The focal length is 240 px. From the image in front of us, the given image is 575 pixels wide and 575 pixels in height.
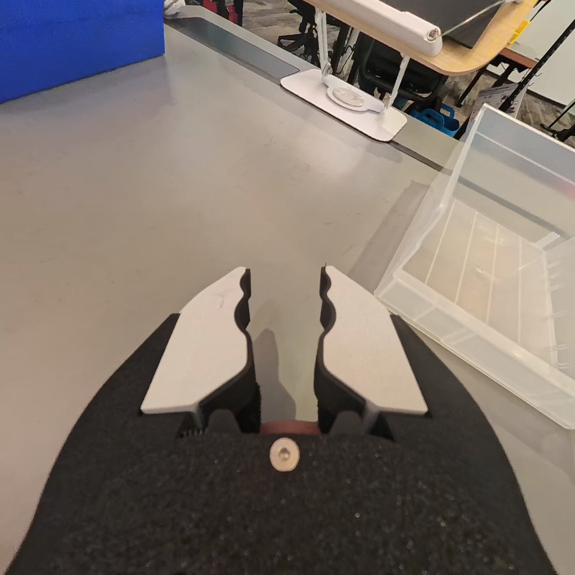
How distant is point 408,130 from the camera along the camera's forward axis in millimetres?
465

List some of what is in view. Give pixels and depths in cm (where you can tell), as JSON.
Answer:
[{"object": "white stand", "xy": [342, 102], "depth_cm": 43.4}, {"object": "clear plastic bin", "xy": [485, 273]}, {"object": "blue bin", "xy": [78, 43], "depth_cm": 27.3}, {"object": "grey table", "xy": [155, 186], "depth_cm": 23.5}]

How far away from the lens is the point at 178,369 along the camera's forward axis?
7.1 centimetres

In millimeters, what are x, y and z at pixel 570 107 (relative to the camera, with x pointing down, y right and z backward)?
(-2991, 4718, -4019)

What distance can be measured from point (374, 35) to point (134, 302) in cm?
43.3

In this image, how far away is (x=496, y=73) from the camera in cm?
414.9

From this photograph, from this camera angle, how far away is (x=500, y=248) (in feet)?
1.052

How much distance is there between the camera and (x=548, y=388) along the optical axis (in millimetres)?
170

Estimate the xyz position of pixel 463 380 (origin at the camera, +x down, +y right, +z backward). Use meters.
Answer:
(0.078, 0.148, -0.202)

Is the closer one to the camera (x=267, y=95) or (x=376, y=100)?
(x=267, y=95)

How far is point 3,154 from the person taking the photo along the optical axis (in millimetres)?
212

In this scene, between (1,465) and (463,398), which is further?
(1,465)

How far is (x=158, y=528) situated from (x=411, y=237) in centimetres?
21.0

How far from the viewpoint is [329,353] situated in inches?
3.00

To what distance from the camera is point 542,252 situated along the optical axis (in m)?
0.341

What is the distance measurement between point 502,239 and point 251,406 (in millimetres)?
395

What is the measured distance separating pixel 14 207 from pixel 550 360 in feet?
1.609

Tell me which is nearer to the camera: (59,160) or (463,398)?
(463,398)
